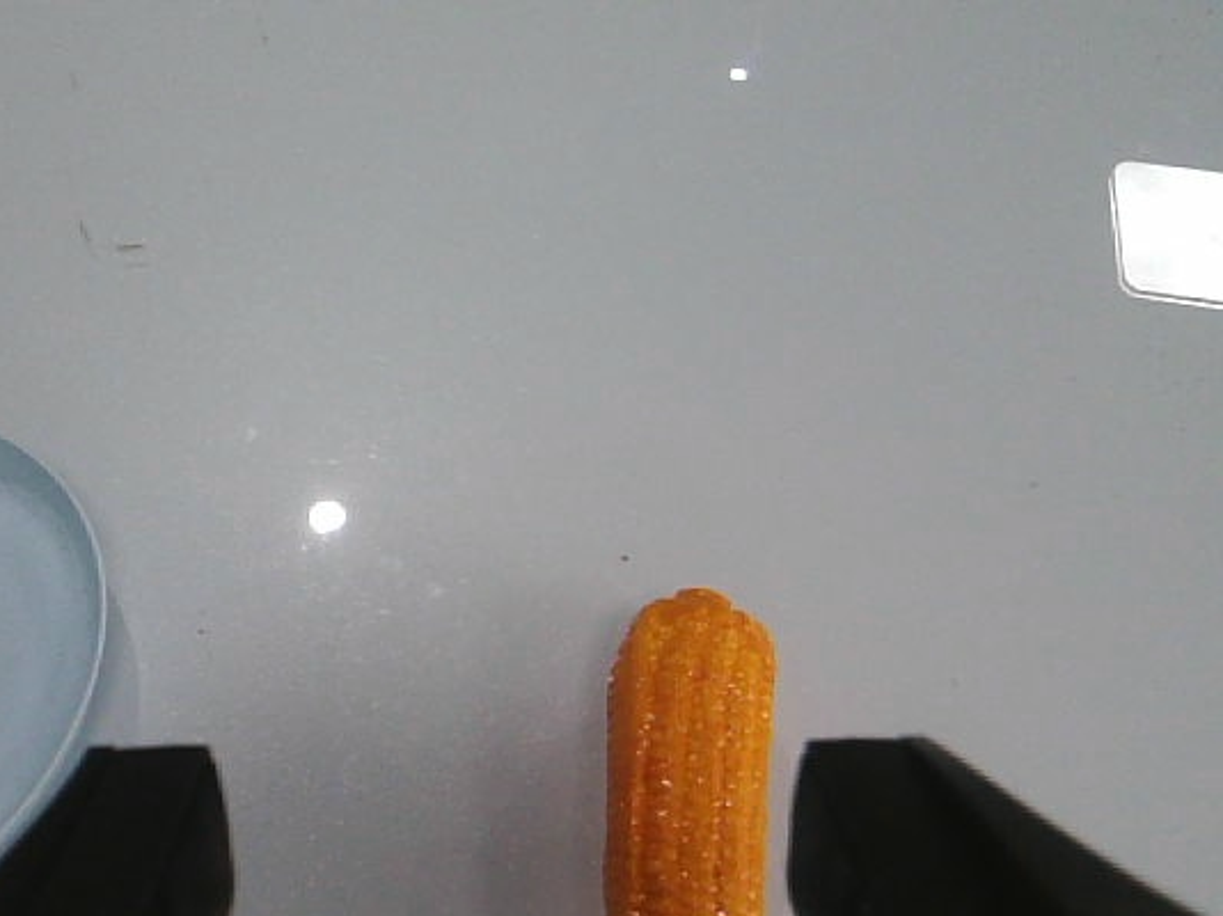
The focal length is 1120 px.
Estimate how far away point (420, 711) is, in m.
0.353
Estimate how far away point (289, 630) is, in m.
0.367
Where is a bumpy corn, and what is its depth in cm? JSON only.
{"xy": [690, 692], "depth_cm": 30.7}
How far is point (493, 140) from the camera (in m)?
0.485
